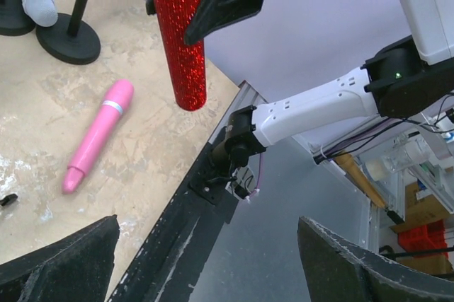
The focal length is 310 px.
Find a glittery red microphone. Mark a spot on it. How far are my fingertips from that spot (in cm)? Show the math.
Where the fingertips would meet: pixel (207, 222), depth ≈ 14.8 cm
Glittery red microphone: pixel (185, 56), depth ≈ 28.1 cm
Forward = object depth − fingertip depth = 28.1 − 14.8 = 13.3 cm
Right of the fingertips ≈ -2.8 cm
Down from the fingertips ≈ -13.2 cm
Straight-line distance = √(forward² + right² + down²) = √(13.3² + (-2.8)² + (-13.2)²) = 18.9 cm
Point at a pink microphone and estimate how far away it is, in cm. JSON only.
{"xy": [118, 95], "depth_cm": 54.8}
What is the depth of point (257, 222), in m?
0.655
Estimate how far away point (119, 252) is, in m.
0.470
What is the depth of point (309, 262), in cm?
12.7
